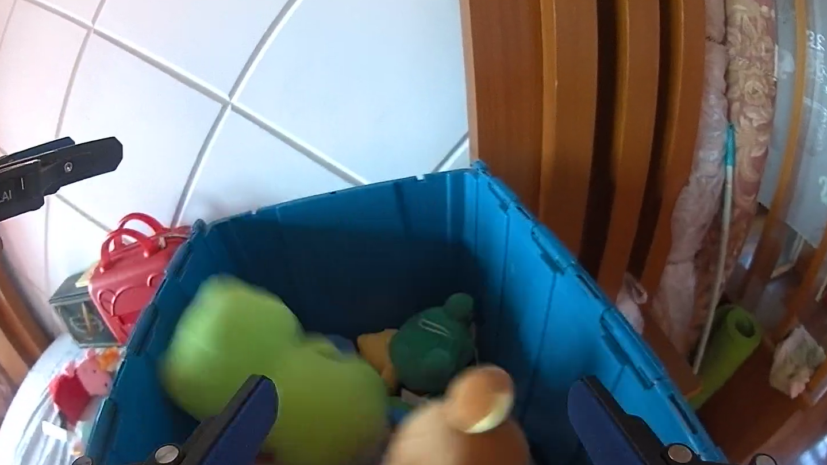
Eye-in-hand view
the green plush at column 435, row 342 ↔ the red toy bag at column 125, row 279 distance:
23 in
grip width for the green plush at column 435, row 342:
4 in
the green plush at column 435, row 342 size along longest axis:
6 in
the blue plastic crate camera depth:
19 in
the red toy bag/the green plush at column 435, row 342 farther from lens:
The red toy bag
